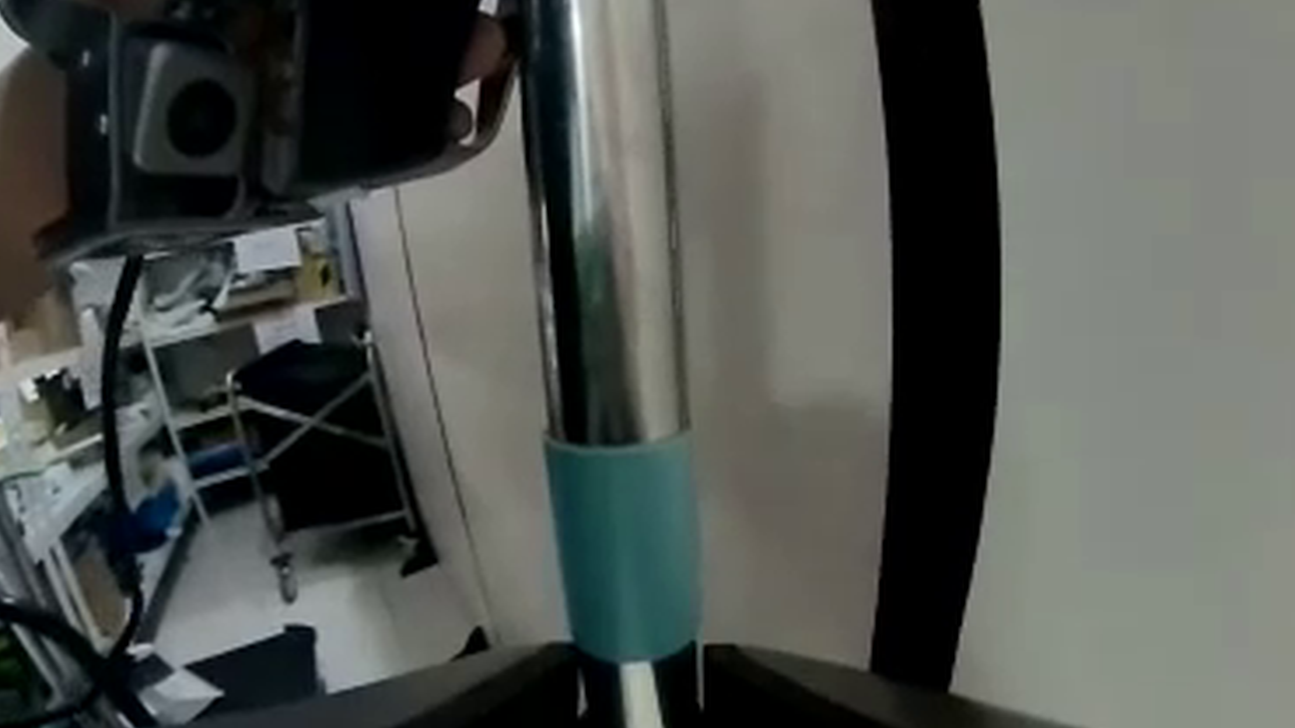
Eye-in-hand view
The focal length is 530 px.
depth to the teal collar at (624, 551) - 8.5 centimeters.
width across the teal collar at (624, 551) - 2.4 centimeters.
